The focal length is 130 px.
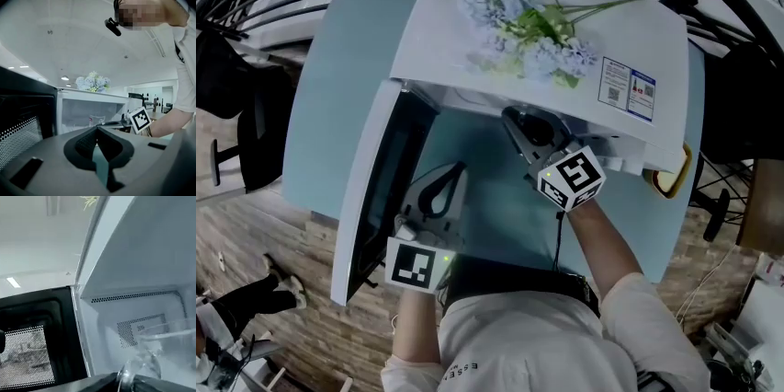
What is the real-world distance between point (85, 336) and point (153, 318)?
0.531ft

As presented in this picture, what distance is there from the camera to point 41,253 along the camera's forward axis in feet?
8.476

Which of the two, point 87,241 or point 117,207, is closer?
point 117,207

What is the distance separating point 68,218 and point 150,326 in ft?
10.235

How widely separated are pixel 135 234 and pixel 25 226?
323.3cm

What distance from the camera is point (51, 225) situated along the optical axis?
8.792 feet

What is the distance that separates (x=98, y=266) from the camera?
0.125 metres

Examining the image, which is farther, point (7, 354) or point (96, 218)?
point (7, 354)

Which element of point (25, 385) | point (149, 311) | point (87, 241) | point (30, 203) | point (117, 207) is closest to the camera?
point (117, 207)

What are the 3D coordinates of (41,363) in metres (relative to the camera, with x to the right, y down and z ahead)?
(-0.109, 0.125, 0.226)

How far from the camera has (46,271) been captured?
8.465 ft

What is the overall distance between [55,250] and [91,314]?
2.708 metres

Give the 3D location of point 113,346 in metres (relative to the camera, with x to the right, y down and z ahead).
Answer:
(0.029, 0.103, 0.247)

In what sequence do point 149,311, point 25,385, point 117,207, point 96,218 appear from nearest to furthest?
point 117,207 → point 96,218 → point 25,385 → point 149,311

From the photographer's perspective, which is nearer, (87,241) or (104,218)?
(104,218)

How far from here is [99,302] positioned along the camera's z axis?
0.796 feet

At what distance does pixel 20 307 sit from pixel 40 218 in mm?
3117

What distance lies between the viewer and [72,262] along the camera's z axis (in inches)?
106.35

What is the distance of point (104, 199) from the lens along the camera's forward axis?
0.081 meters

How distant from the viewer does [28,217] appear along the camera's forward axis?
2599 mm

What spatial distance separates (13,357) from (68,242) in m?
2.801

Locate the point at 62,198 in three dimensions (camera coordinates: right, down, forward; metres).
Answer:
(-0.765, -1.902, 2.417)

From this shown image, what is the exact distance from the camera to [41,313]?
0.769 feet
